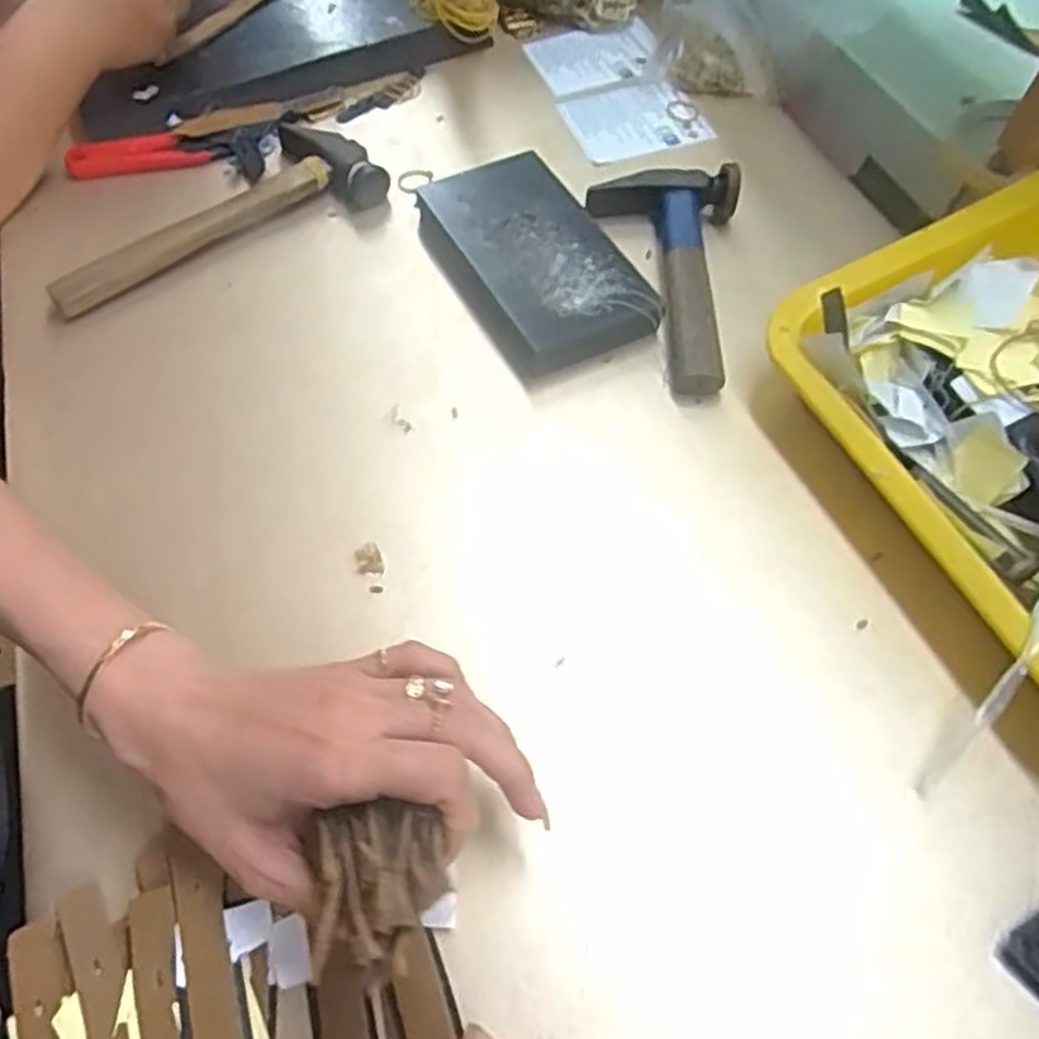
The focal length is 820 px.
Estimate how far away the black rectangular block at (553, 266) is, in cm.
47.4
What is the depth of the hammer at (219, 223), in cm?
52.1
